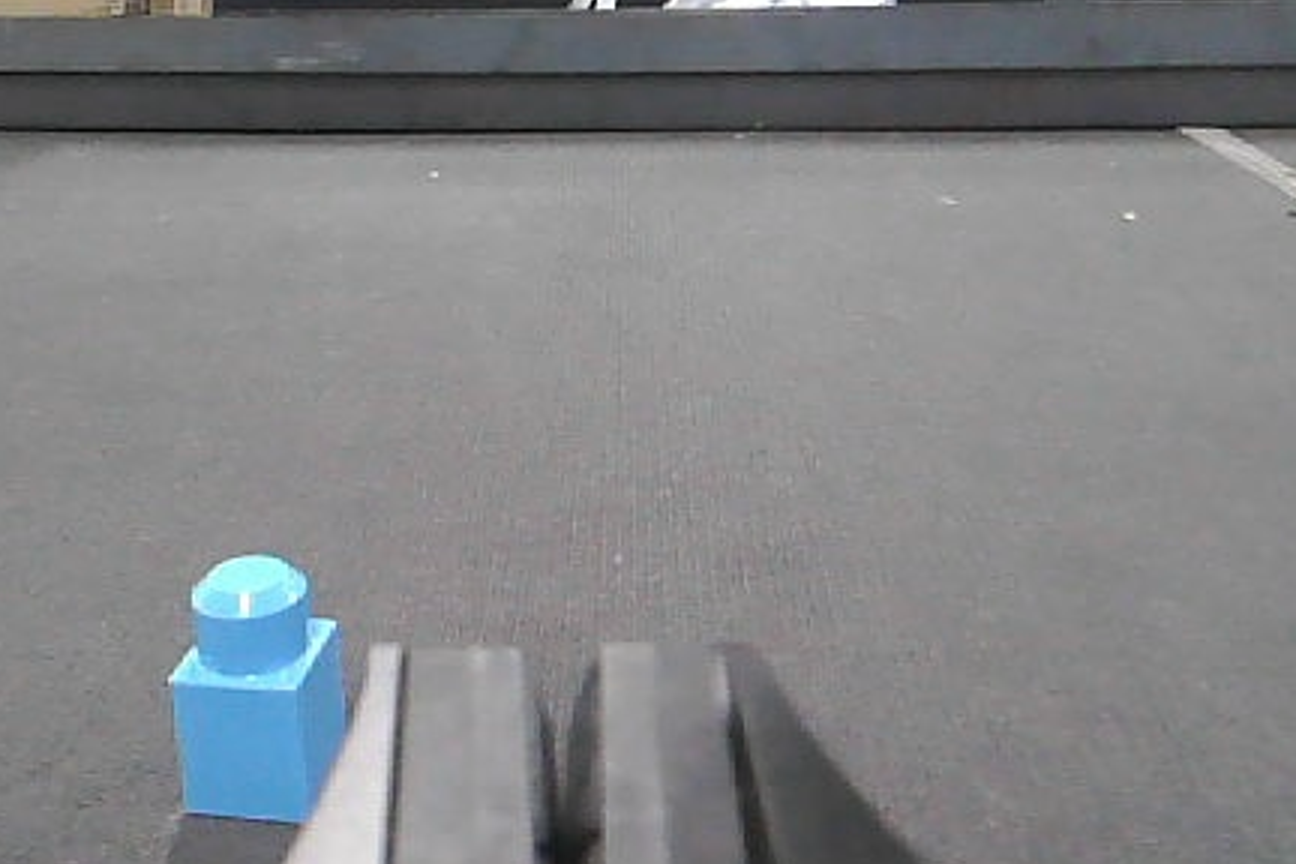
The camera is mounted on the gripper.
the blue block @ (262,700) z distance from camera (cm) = 35.6
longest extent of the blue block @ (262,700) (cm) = 6.4
